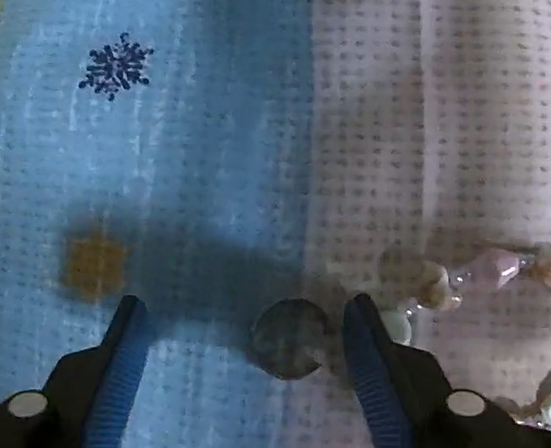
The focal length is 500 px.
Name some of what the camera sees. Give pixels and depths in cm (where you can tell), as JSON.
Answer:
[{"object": "pastel bead bracelet", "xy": [510, 273]}, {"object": "round grey bead", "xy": [290, 338], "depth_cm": 12.7}]

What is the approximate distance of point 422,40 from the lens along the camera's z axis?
0.129 meters

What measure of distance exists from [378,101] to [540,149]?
0.048 meters

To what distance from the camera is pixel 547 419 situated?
114 millimetres

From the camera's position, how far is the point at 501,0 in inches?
4.95

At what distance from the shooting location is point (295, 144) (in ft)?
0.433

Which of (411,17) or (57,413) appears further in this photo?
(411,17)

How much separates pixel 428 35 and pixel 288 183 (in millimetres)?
58

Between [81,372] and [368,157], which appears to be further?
[368,157]

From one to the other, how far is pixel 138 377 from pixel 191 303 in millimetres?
27

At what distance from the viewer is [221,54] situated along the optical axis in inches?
5.39

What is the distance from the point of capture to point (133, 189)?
138 mm

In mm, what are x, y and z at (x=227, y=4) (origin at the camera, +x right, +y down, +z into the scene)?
(-14, -65, 138)

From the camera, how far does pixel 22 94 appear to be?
147 millimetres

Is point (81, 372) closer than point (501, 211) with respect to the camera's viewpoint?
Yes

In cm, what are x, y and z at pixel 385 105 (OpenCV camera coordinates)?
(3.0, -3.1, 12.9)

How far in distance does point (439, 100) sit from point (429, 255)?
4.2 centimetres

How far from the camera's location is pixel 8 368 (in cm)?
14.0
